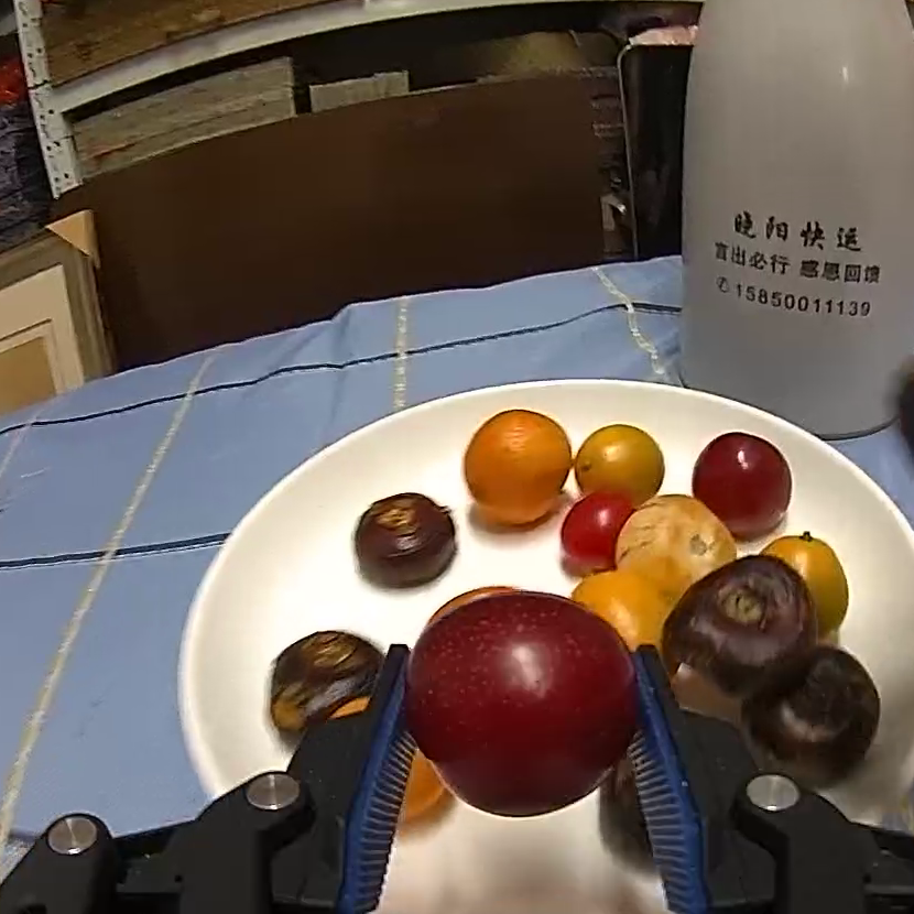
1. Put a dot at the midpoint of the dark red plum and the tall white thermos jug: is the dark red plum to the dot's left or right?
left
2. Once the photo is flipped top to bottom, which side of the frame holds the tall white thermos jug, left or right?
right
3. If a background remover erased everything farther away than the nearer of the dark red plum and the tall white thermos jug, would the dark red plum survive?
yes
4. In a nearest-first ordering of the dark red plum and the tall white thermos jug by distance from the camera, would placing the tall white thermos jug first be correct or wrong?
wrong
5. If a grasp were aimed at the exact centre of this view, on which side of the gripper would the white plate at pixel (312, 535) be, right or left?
left
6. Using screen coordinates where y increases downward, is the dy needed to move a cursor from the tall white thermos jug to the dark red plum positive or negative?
positive
